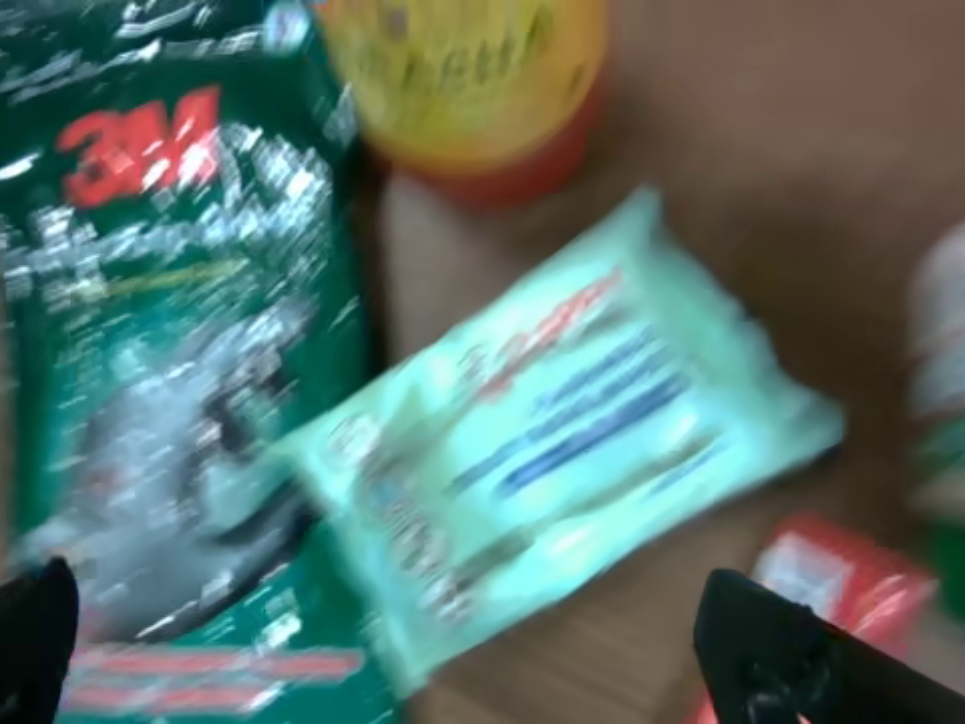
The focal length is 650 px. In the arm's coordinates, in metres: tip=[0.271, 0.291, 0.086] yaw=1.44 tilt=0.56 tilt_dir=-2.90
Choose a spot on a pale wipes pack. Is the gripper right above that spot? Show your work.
Pale wipes pack: at (553, 447)
Where the gripper would land: (447, 527)
Error right in the image ≈ 0.025 m
Error up in the image ≈ 0.019 m
Image right, in the arm's axes = (cos(yaw), sin(yaw)) = (cos(1.44), sin(1.44)) = (0.130, 0.991)
Image up, in the arm's axes = (-sin(yaw), cos(yaw)) = (-0.991, 0.130)
Move = error right × image right + error up × image up = 0.025 × (0.130, 0.991) + 0.019 × (-0.991, 0.130) = (-0.016, 0.027) m
Goal = tip + move = (0.271, 0.291) + (-0.016, 0.027) = (0.255, 0.318) m
Distance to move = √((-0.016)² + 0.027²) = 0.031 m
Lined up (within 0.02 m)? 0.031 ≥ 0.02, so no
